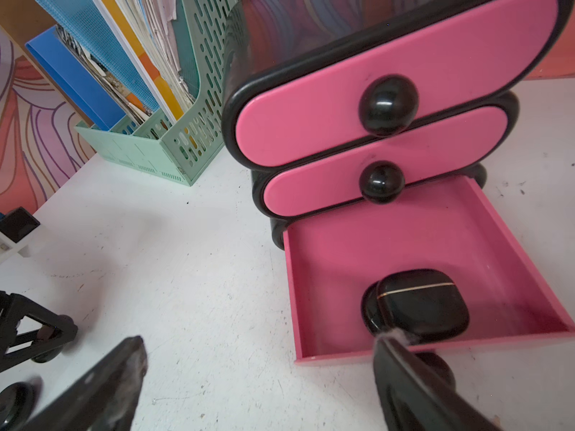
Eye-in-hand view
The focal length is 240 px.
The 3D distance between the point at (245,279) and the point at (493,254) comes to 228 mm.
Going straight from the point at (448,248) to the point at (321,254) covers 116 mm.
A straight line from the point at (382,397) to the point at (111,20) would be 423 mm long.
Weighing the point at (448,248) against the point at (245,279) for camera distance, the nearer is the point at (448,248).
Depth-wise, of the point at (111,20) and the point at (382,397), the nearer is the point at (382,397).
